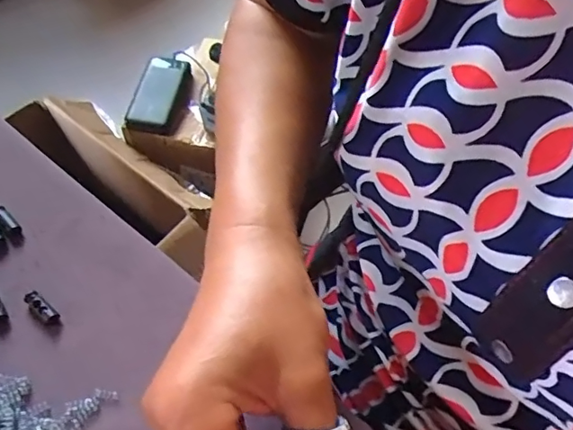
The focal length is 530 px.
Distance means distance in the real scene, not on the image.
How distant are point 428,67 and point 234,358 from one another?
13.4cm

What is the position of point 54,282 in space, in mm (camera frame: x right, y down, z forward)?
(-145, 42, 328)

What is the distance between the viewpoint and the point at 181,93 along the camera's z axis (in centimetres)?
91.2

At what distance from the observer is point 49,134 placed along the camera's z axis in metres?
0.851

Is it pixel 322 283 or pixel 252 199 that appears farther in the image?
pixel 322 283

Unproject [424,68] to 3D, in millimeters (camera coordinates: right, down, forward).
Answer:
(54, -57, 208)

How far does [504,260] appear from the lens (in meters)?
0.198

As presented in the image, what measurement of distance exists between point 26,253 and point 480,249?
0.276 m

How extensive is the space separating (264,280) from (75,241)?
0.576 ft

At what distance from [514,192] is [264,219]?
10.4 centimetres

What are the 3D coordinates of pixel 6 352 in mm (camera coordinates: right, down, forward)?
(-160, 78, 300)

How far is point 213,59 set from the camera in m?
0.961

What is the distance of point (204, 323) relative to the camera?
0.205 meters

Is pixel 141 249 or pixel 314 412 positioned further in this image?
pixel 141 249

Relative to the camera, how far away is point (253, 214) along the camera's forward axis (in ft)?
0.799

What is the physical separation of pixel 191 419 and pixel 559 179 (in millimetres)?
152

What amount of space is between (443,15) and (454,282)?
10.6 centimetres

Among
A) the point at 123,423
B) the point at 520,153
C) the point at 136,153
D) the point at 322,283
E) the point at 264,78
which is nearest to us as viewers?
the point at 520,153

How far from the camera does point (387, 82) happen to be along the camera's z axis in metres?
0.221

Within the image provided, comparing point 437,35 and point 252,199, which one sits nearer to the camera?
point 437,35

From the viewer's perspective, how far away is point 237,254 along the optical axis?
0.751ft

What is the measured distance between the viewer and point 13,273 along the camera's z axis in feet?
1.081

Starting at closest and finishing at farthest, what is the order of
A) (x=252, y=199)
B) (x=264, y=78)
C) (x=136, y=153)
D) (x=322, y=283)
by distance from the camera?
(x=252, y=199)
(x=264, y=78)
(x=322, y=283)
(x=136, y=153)
